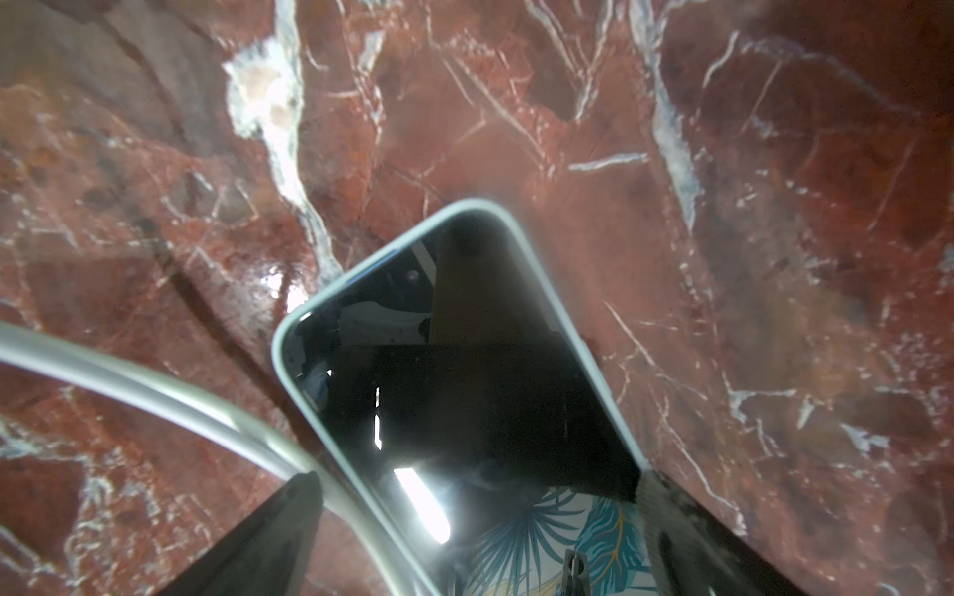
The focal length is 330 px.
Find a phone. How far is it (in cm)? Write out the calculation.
Position in the image: (442, 379)
Opposite edges: (368, 258), (570, 550)
Apparent span = sqrt((570 - 368)^2 + (550 - 258)^2) = 355 px
True span ≈ 10.9 cm
Depth = focal length * true span / apparent span = 330 * 10.9 / 355 = 10.1 cm
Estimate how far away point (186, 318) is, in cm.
9.9
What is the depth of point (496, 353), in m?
0.100
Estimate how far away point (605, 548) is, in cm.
11.0
